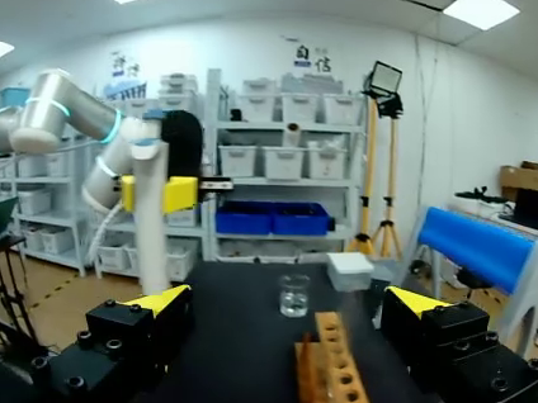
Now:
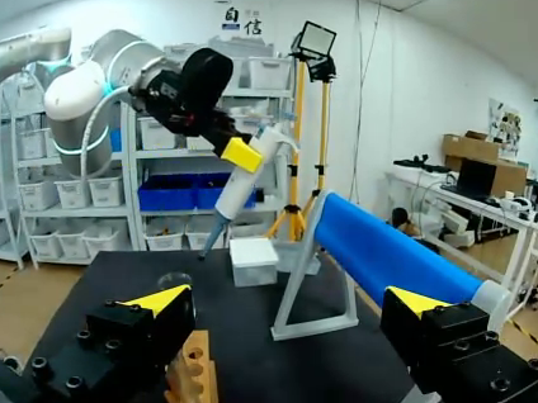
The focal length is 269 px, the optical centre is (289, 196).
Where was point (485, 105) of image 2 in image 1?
[537, 134]
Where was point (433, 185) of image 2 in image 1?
[491, 215]
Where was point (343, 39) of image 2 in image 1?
[406, 76]
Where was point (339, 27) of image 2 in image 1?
[403, 64]
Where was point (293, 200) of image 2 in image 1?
[364, 229]
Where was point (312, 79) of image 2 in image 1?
[381, 115]
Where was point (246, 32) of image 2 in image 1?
[317, 69]
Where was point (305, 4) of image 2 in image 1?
[368, 42]
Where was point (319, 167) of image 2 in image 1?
[387, 199]
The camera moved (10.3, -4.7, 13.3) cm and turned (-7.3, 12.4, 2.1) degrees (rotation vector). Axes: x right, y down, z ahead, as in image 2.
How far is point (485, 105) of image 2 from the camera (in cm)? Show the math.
Match in image 1: (537, 134)
Lens distortion: too large to triangulate
Depth ≈ 305.3 cm
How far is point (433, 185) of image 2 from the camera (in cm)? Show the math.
Match in image 1: (491, 215)
Lens distortion: too large to triangulate
Depth ≈ 190.8 cm
